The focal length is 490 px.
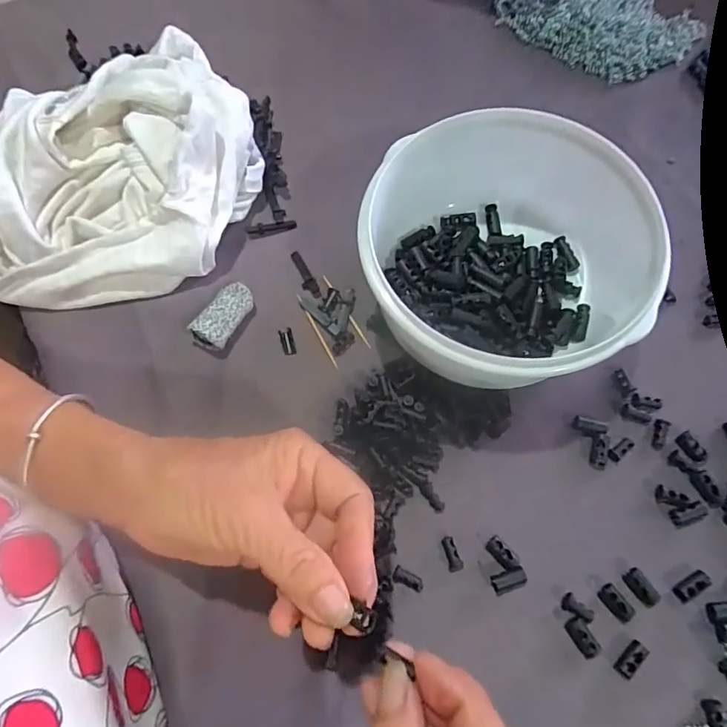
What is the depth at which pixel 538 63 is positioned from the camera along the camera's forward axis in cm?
40.0

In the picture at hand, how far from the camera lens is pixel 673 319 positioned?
323mm

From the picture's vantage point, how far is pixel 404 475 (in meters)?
0.294

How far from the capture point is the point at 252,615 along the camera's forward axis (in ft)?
0.893

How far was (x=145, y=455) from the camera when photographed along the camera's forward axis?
0.211 metres

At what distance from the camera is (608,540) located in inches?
11.12

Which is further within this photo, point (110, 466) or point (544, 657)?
point (544, 657)

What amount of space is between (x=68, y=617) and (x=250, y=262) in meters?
0.231

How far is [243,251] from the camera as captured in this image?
1.150 ft

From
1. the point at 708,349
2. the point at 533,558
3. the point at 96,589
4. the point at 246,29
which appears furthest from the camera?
the point at 246,29

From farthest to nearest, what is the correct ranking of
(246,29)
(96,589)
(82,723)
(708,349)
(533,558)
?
(246,29) > (708,349) > (533,558) > (96,589) > (82,723)

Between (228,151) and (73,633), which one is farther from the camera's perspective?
(228,151)

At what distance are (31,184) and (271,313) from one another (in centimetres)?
18.1

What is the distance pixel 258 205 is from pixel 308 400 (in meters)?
0.154

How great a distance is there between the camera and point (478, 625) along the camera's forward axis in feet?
0.887

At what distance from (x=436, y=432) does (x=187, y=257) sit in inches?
7.67

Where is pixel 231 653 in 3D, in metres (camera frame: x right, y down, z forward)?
(-0.072, 0.157, 0.266)

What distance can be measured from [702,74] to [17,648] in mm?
558

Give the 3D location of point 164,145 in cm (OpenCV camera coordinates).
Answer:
(-12.9, -14.1, 31.8)

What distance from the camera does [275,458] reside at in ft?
0.731

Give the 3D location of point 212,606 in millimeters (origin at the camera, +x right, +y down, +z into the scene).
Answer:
(-84, 135, 273)

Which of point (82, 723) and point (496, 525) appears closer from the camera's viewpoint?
point (82, 723)

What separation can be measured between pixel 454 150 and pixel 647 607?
0.937 ft
